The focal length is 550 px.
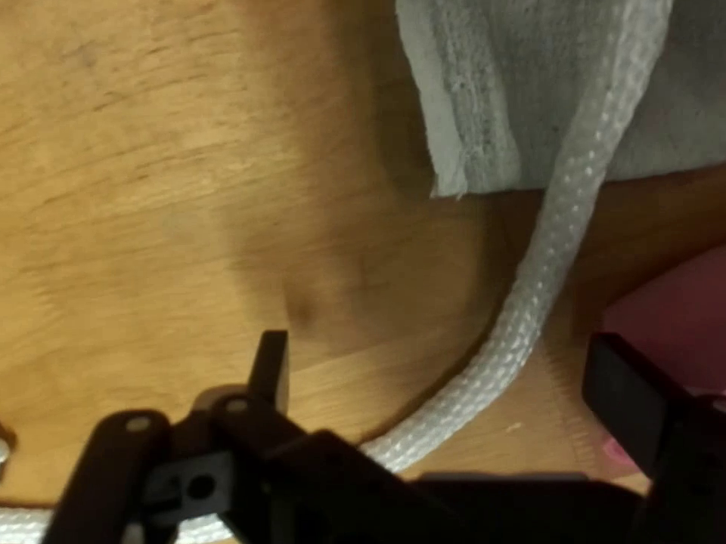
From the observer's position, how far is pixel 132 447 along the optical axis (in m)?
0.10

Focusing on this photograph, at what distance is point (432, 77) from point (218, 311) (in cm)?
9.8

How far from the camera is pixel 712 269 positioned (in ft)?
0.52

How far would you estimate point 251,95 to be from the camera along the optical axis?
15.8cm

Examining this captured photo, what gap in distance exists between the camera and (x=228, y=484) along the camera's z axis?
0.371ft

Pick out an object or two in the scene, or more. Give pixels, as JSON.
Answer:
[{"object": "thick white rope", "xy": [551, 234]}]

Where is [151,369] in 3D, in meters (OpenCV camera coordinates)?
(-0.073, 0.034, 0.189)

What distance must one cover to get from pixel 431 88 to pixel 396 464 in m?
0.12

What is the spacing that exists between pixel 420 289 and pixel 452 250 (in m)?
0.02

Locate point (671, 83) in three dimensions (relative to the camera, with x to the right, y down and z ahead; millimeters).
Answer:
(82, -51, 154)

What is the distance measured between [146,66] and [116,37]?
11 millimetres

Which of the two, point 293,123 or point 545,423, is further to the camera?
point 545,423

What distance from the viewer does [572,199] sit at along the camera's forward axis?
0.499 ft

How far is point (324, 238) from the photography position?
0.17 metres

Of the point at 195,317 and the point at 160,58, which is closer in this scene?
the point at 160,58

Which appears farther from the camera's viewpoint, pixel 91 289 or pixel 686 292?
pixel 91 289

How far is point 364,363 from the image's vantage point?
0.607 ft

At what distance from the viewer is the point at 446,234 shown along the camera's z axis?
0.557ft
